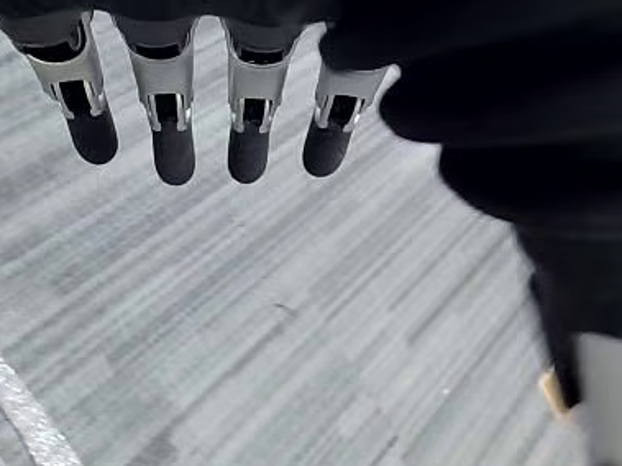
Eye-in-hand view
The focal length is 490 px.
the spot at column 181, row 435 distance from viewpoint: 66 cm
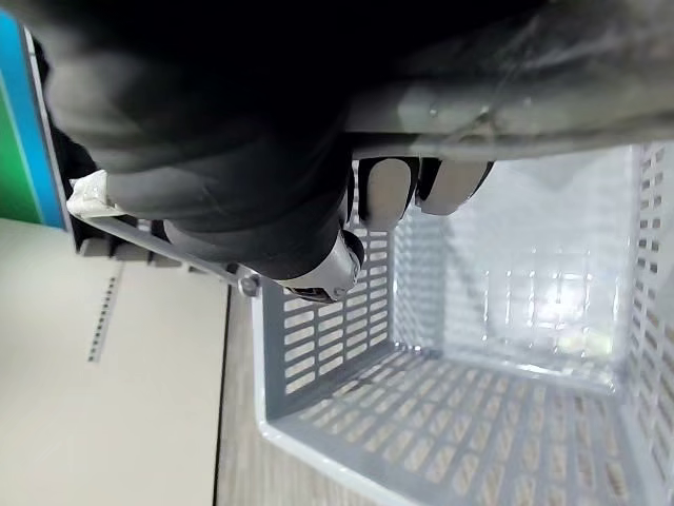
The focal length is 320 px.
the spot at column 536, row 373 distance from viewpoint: 28 cm
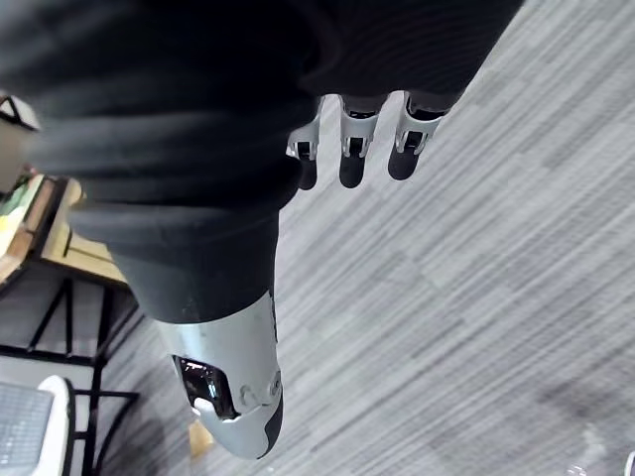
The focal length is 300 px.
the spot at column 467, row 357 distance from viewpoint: 61 cm
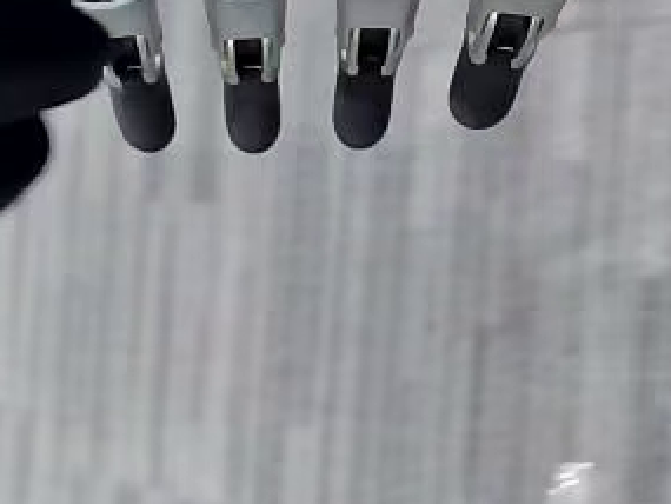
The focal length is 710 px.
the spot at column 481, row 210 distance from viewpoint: 61 cm
